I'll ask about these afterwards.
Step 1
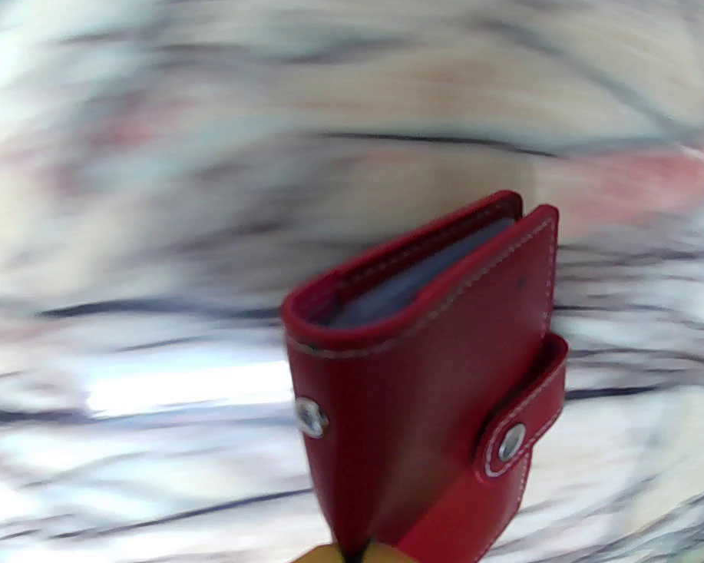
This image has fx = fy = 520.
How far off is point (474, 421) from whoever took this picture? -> 10.0 cm
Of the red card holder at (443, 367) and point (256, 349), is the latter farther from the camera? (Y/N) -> Y
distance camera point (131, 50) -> 11.2 cm
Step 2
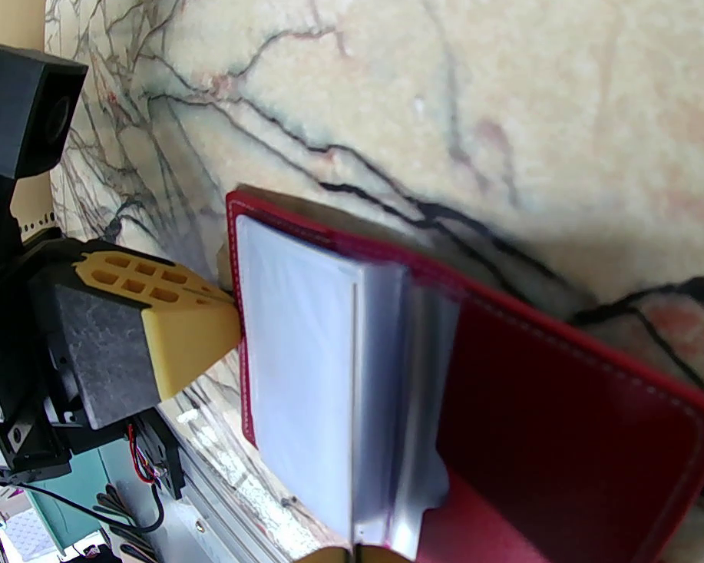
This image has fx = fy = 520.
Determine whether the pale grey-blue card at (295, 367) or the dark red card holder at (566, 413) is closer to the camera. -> the dark red card holder
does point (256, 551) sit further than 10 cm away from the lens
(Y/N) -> Y
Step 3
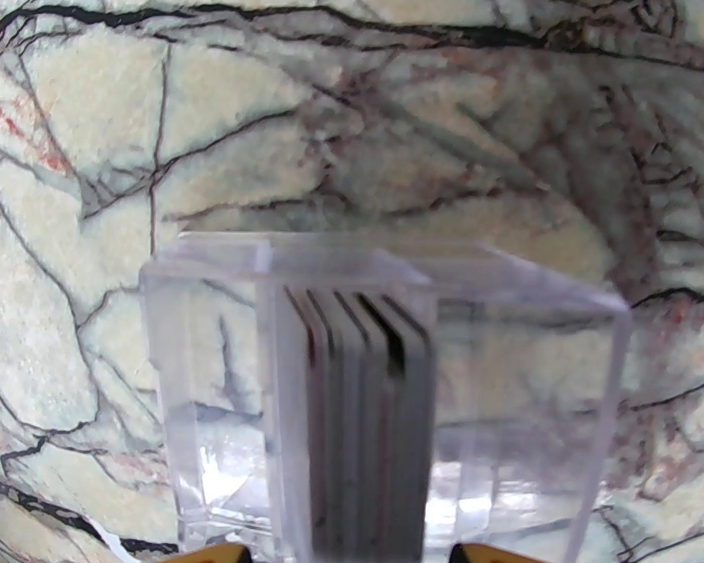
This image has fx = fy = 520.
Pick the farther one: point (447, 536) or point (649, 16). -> point (447, 536)
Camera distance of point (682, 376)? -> 13.3 cm
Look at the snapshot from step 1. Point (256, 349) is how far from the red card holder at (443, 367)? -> 6.8 cm
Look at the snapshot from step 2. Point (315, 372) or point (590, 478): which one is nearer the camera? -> point (590, 478)
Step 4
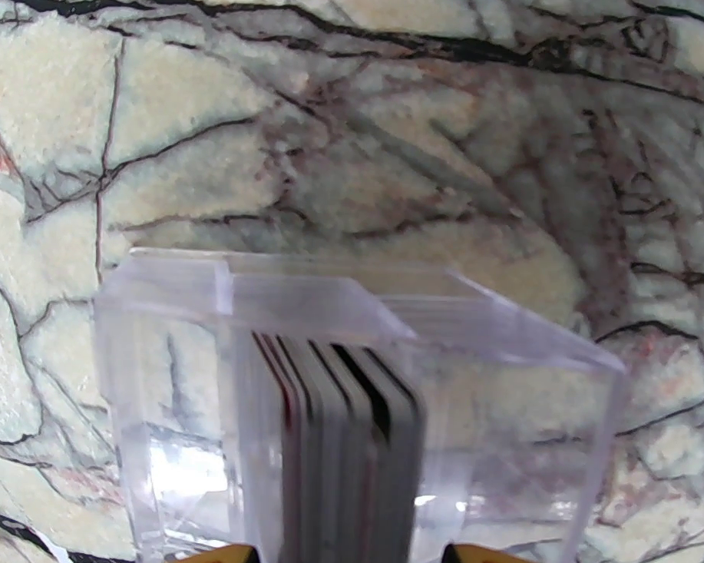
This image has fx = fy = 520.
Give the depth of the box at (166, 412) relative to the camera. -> 15.2 cm
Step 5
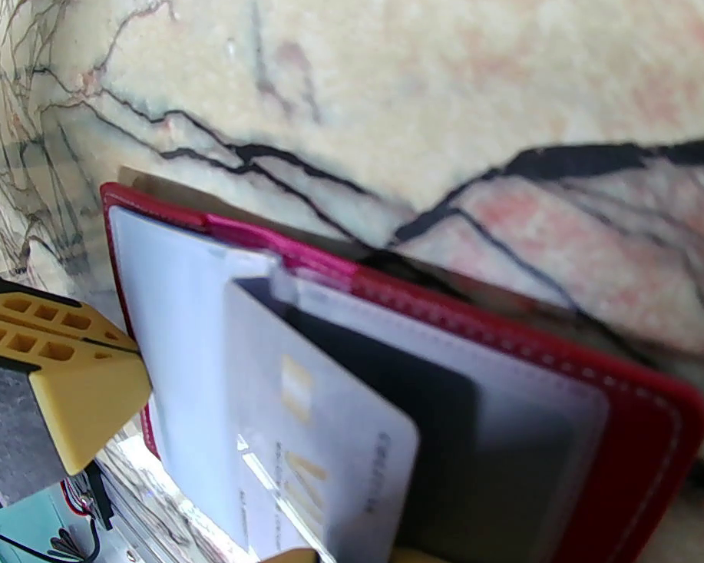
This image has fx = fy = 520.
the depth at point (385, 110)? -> 7.6 cm
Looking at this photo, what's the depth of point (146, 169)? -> 13.2 cm
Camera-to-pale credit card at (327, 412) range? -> 8.3 cm
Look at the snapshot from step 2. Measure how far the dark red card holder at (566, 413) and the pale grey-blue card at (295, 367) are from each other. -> 8.4 cm
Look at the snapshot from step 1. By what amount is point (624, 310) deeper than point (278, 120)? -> 2.1 cm
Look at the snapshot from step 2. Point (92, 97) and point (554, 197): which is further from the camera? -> point (92, 97)
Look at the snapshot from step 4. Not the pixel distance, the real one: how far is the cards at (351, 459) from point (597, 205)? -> 9.8 cm
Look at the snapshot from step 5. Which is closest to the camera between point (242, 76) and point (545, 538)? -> point (545, 538)
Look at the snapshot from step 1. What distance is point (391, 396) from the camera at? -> 7.4 cm
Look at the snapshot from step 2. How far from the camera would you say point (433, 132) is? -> 10.3 cm
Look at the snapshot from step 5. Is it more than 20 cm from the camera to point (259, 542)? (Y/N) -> N
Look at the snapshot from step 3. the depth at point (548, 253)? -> 13.6 cm
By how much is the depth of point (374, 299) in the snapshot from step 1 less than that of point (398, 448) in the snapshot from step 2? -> 4.4 cm
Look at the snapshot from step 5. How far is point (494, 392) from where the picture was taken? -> 6.7 cm
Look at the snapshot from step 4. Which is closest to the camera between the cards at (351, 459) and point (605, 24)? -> the cards at (351, 459)
